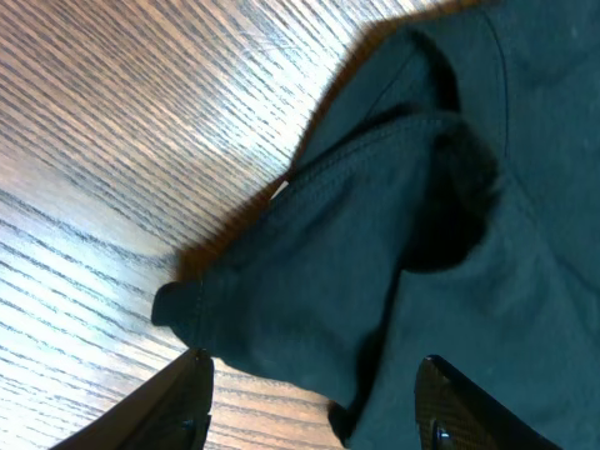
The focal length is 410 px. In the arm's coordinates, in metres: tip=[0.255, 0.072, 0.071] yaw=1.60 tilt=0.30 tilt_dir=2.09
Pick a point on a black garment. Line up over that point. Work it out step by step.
Black garment: pixel (531, 273)
Going straight down, the gripper lands at: (270, 262)
Error right in the image ≈ 0.111 m
Error up in the image ≈ -0.011 m
Image right, in the arm's axes = (cos(yaw), sin(yaw)) = (cos(1.60), sin(1.60)) = (-0.029, 1.000)
Image up, in the arm's axes = (-sin(yaw), cos(yaw)) = (-1.000, -0.029)
Move = error right × image right + error up × image up = 0.111 × (-0.029, 1.000) + (-0.011) × (-1.000, -0.029) = (0.008, 0.111) m
New position = tip + move = (0.255, 0.072) + (0.008, 0.111) = (0.263, 0.183) m
Length of the move = √(0.008² + 0.111²) = 0.111 m
Lined up already (within 0.02 m)? 0.111 ≥ 0.02, so no
